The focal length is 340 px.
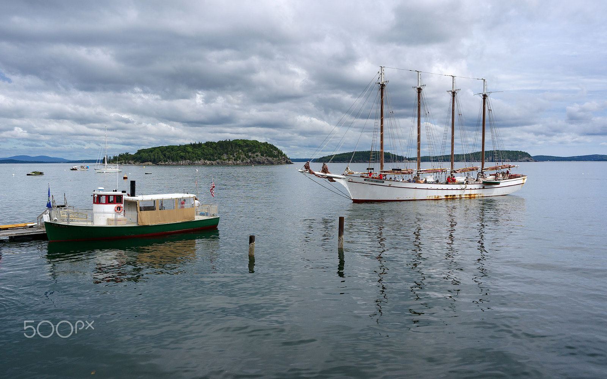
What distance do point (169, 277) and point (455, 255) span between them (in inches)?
878

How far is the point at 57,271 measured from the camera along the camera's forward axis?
23797 mm

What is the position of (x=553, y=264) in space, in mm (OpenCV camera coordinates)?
(19030, 5699, 25938)

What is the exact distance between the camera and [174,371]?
40.9 ft

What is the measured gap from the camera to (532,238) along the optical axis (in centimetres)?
3488

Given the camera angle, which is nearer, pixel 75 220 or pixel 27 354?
pixel 27 354

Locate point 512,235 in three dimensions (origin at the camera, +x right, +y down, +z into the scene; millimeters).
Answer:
(22337, 4962, 36406)

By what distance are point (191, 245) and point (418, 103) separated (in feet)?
208

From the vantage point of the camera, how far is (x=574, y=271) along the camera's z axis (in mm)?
24109

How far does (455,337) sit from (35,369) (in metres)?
16.7

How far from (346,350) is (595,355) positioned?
9.87 m

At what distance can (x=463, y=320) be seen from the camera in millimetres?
16375

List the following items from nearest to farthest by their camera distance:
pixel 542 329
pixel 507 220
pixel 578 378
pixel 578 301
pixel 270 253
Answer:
1. pixel 578 378
2. pixel 542 329
3. pixel 578 301
4. pixel 270 253
5. pixel 507 220

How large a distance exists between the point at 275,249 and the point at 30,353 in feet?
60.9

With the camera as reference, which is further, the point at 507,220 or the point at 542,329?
the point at 507,220

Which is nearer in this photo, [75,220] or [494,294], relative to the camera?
[494,294]

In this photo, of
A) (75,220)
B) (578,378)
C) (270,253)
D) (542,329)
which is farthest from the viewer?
(75,220)

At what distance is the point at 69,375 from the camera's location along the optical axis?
40.3ft

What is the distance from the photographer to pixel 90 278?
22375 millimetres

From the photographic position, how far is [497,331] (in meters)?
15.4

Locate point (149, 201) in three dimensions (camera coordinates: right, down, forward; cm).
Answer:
(-1587, 123, 3519)

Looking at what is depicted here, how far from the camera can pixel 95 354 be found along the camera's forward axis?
13625mm

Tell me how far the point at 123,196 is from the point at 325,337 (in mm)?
27719
